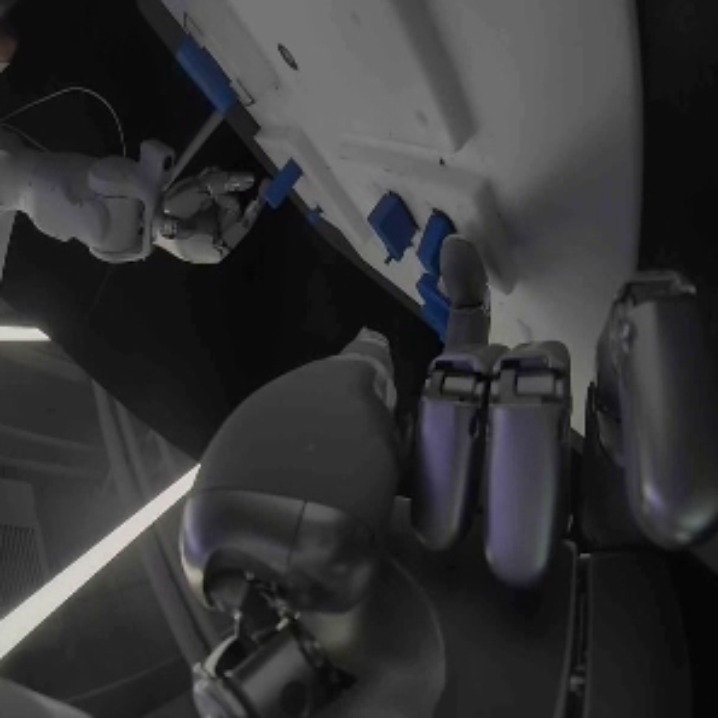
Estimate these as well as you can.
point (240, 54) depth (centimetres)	16.3
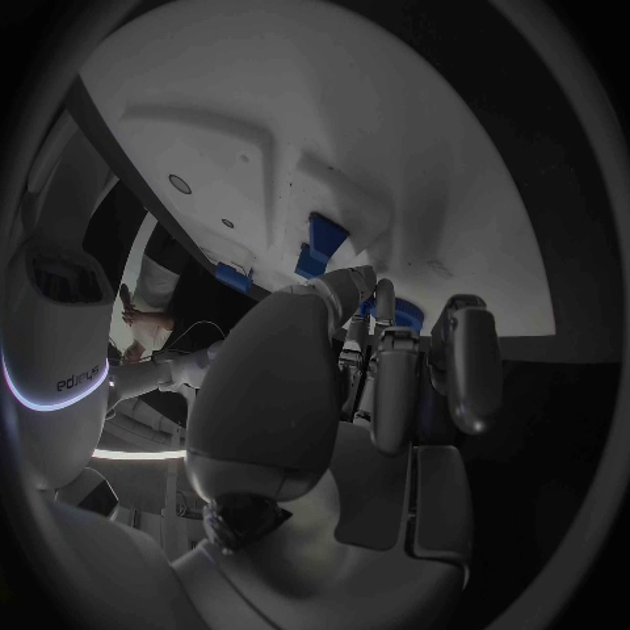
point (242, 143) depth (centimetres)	6.3
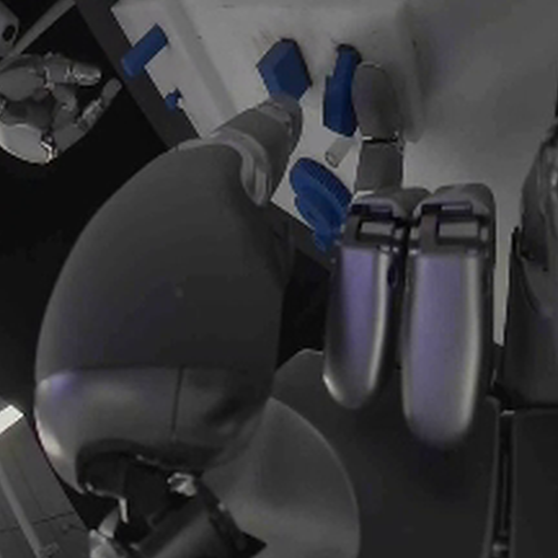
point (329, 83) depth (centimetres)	12.3
